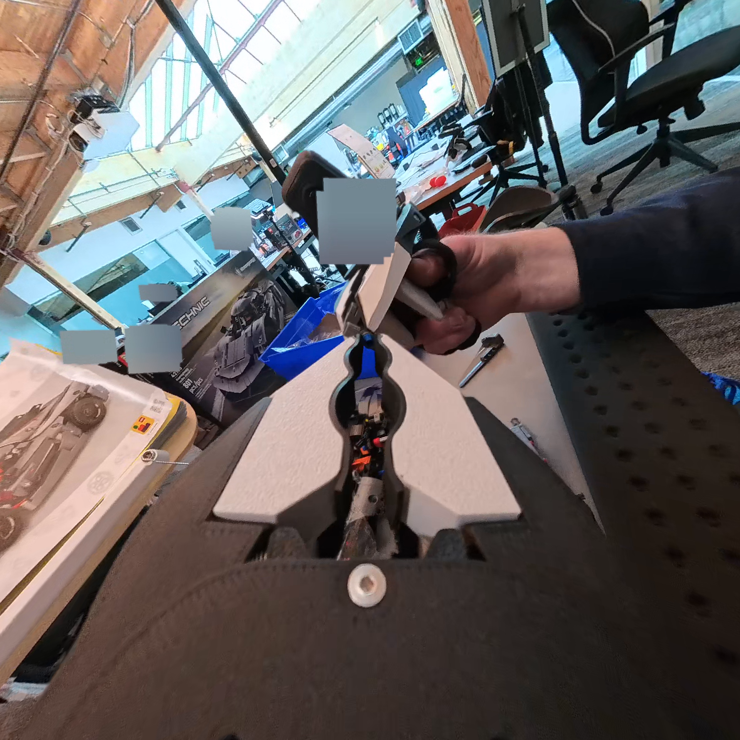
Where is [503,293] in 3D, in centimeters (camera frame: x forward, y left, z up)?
(25.8, -11.1, 6.4)

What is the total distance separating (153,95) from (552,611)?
717.2cm

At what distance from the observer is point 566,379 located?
0.293 meters

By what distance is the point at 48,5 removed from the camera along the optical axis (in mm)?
2859

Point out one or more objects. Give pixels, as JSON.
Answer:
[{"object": "blue pin", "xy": [366, 341]}]

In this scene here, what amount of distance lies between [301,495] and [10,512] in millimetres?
340

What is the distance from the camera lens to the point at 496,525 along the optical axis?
62mm

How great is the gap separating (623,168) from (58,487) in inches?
114.59

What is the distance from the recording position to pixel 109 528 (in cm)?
26.6

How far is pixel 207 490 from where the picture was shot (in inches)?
2.68

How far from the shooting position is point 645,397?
0.799ft

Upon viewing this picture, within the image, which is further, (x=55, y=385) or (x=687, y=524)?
(x=55, y=385)

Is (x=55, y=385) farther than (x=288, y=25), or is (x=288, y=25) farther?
(x=288, y=25)

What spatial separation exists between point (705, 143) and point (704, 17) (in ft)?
4.638

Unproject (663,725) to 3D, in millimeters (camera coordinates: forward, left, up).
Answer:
(38, -36, -43)

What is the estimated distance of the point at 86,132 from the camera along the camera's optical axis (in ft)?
10.956

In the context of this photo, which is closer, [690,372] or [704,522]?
[704,522]

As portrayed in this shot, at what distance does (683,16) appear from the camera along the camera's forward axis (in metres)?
2.328
